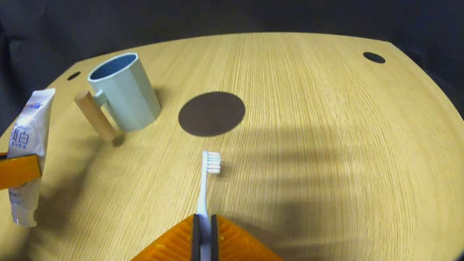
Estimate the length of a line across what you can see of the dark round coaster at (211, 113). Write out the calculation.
Physical span: about 8.7 cm
Edge pixels: (178, 118), (245, 110)
Span in pixels = sqrt((245 - 178)^2 + (118 - 110)^2) = 67 px
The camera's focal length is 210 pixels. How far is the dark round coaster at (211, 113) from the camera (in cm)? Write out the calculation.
Distance = focal length * physical span / span in pixels = 210 * 8.7 / 67 = 27.3 cm
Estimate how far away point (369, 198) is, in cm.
13.8
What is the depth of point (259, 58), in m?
0.349
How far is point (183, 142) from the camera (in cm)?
24.1
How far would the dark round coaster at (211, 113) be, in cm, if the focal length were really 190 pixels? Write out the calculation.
Distance = focal length * physical span / span in pixels = 190 * 8.7 / 67 = 24.7 cm
